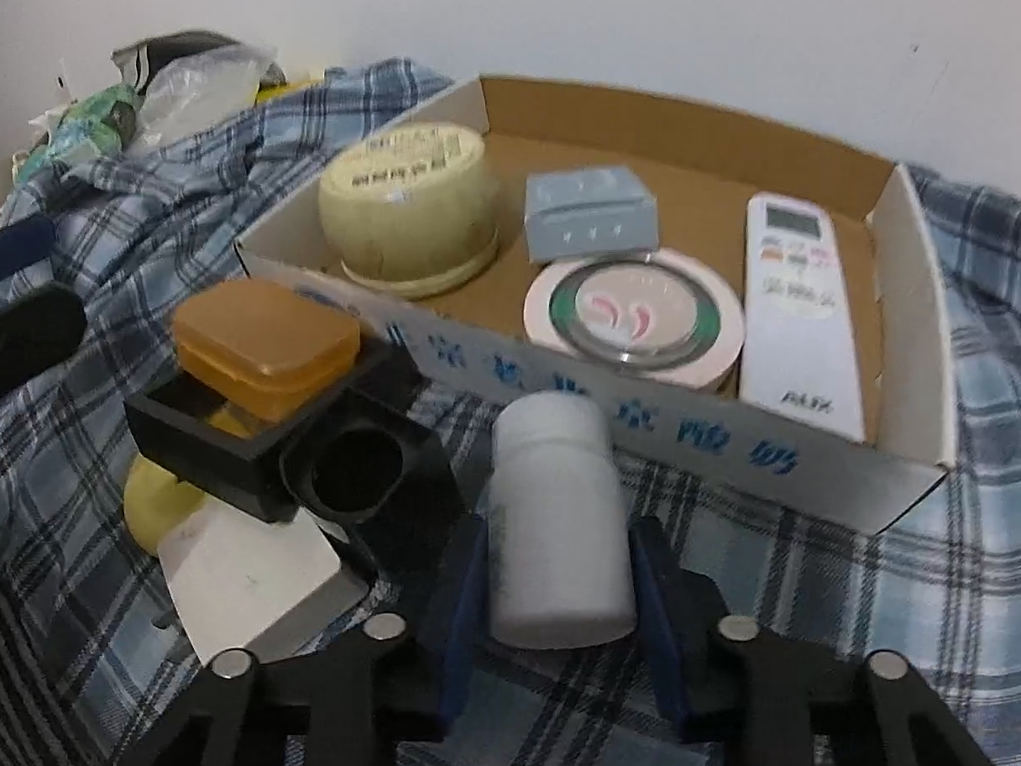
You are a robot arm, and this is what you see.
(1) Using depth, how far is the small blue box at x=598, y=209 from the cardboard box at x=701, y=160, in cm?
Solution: About 11.4 centimetres, straight-line.
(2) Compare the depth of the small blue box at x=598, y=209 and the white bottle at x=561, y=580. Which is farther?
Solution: The small blue box, it's more distant.
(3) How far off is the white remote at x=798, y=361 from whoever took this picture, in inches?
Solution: The depth is 5.8 inches.
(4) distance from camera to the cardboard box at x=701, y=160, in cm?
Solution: The cardboard box at x=701, y=160 sits about 24.3 centimetres away.
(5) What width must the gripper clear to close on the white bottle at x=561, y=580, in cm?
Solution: I'd put it at 3.0 centimetres.
